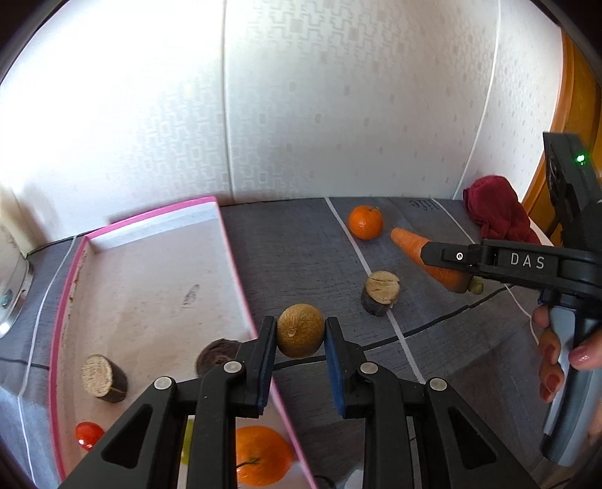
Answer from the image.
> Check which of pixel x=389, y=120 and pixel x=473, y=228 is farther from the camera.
pixel x=473, y=228
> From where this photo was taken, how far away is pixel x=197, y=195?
about 0.261 meters
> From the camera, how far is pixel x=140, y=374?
about 0.133 meters
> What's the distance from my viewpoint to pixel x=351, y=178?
about 0.294 meters
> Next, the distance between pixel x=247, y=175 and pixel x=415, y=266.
about 0.220 meters
